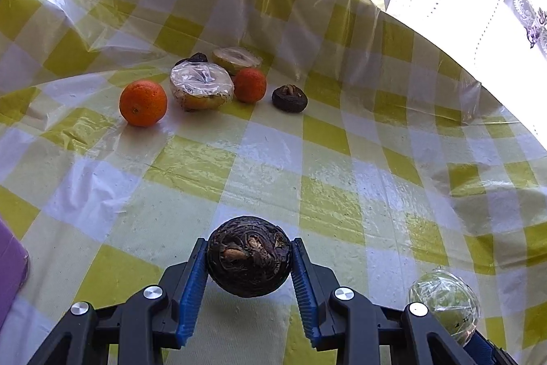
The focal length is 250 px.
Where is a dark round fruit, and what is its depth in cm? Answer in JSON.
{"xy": [248, 251], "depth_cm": 10.5}
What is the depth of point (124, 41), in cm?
26.8
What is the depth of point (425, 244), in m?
0.193
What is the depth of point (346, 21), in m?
0.286
